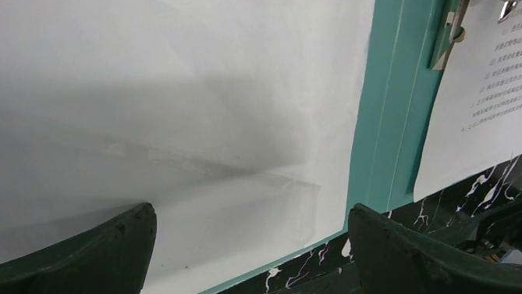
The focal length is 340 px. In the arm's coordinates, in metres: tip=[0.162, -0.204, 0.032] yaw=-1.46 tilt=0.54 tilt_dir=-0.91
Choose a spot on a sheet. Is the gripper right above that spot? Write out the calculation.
Sheet: at (513, 103)
Where the gripper would land: (231, 184)
Gap right in the picture ≈ 0.223 m
Gap up in the picture ≈ 0.000 m
Picture right, in the arm's axes = (cos(yaw), sin(yaw)) = (cos(-1.46), sin(-1.46)) = (0.111, -0.994)
Picture up, in the arm's axes = (-sin(yaw), cos(yaw)) = (0.994, 0.111)
Move = gap right × picture right + gap up × picture up = 0.223 × (0.111, -0.994) + 0.000 × (0.994, 0.111) = (0.025, -0.222) m
New position = tip + move = (0.162, -0.204) + (0.025, -0.222) = (0.187, -0.426) m
Length of the move = √(0.025² + (-0.222)²) = 0.223 m
Lined up (within 0.02 m)? 0.223 ≥ 0.02, so no
